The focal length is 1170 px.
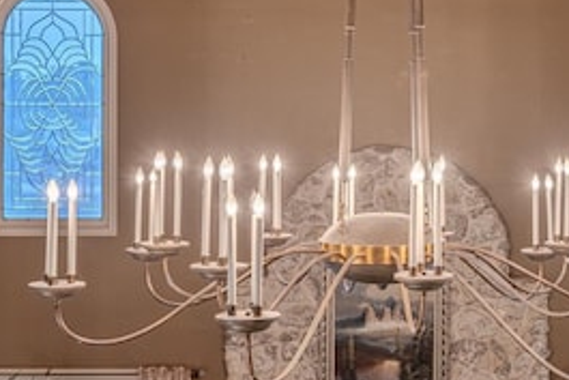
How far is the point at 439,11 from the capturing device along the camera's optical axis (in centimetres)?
881

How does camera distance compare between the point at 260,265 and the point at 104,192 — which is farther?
the point at 104,192

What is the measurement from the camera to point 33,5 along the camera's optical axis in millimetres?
9181

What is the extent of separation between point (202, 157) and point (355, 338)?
70.0 inches

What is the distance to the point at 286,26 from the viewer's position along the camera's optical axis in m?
8.95

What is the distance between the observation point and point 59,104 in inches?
363

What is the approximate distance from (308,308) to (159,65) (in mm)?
2155

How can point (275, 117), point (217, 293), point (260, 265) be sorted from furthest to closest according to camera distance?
1. point (275, 117)
2. point (217, 293)
3. point (260, 265)

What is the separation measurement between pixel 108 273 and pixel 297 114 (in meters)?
1.87

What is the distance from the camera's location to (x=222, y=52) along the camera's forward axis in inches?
355

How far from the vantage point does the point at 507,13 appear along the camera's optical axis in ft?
28.8

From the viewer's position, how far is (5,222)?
30.4ft

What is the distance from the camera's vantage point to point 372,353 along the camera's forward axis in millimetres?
8888

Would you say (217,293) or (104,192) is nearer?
(217,293)

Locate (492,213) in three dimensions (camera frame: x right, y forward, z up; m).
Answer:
(1.57, 8.77, -0.18)

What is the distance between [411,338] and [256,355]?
3.85 ft

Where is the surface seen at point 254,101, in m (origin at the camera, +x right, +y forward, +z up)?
(-0.22, 8.99, 0.67)

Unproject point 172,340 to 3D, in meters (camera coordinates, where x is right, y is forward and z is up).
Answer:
(-0.83, 9.11, -1.13)

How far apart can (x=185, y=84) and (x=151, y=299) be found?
5.40 feet

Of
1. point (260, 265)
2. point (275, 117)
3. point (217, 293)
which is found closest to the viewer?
point (260, 265)

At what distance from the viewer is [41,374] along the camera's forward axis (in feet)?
30.2

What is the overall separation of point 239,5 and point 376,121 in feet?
4.50
